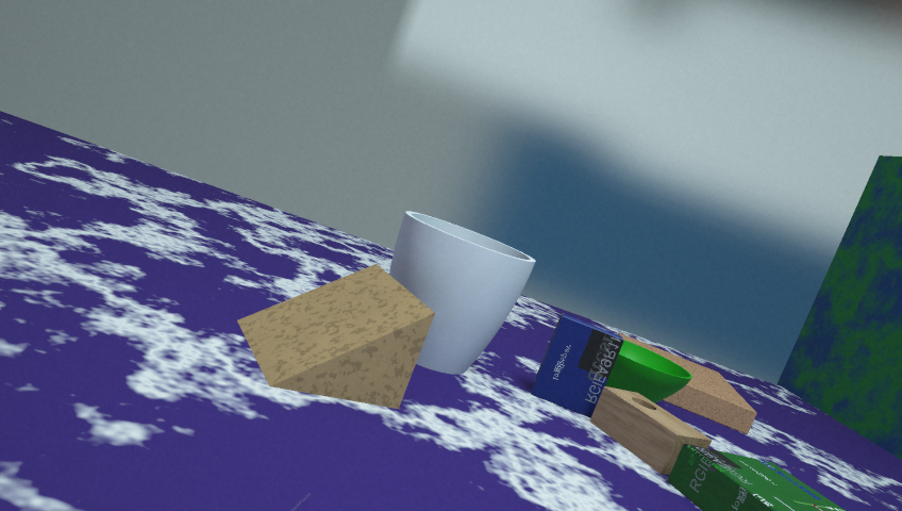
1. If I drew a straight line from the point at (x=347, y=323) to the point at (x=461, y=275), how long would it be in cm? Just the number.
9.2
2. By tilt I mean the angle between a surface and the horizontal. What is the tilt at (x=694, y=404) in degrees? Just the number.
90
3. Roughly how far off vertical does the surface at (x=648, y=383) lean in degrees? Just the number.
29
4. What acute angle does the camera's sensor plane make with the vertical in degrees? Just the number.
7
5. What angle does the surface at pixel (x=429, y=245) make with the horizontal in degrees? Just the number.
87
